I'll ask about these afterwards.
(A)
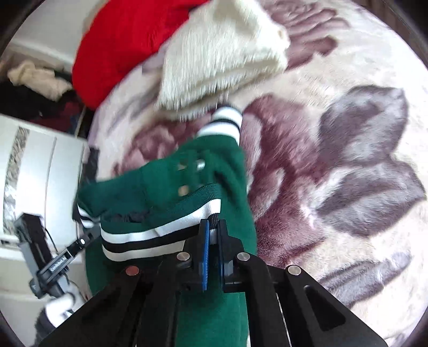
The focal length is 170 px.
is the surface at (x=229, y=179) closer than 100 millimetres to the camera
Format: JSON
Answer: {"answer": false}
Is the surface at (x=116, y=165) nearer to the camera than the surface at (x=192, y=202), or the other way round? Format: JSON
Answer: {"answer": "surface at (x=192, y=202)"}
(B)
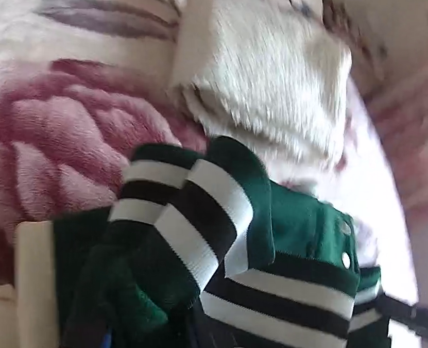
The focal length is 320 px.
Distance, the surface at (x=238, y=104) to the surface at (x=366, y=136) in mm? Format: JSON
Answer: {"answer_mm": 516}
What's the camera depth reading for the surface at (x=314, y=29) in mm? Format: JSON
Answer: {"answer_mm": 478}
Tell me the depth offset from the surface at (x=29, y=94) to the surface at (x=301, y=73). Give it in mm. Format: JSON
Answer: {"answer_mm": 187}
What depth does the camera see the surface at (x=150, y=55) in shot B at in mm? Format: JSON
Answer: {"answer_mm": 349}
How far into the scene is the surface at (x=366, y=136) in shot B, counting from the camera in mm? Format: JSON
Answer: {"answer_mm": 711}
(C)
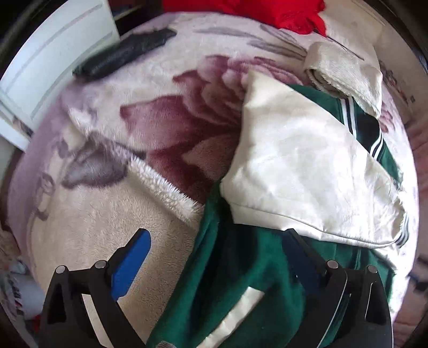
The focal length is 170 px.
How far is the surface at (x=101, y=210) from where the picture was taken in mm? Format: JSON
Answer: {"answer_mm": 199}
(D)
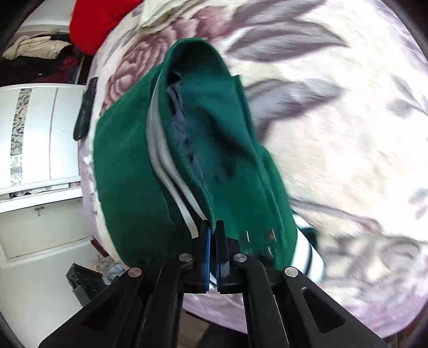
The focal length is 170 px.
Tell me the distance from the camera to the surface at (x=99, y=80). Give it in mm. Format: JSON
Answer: {"answer_mm": 556}
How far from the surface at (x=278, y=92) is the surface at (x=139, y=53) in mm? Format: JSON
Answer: {"answer_mm": 451}
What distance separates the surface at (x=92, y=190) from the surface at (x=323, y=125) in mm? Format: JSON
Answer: {"answer_mm": 864}
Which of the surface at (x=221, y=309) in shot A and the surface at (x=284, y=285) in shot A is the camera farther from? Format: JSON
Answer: {"answer": "surface at (x=221, y=309) in shot A"}
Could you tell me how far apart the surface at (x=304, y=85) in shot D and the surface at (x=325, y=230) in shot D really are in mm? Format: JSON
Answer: {"answer_mm": 206}
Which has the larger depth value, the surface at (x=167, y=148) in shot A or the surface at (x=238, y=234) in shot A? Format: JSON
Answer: {"answer": "surface at (x=167, y=148) in shot A"}
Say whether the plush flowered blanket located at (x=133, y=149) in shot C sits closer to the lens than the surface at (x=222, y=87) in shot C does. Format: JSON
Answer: {"answer": true}
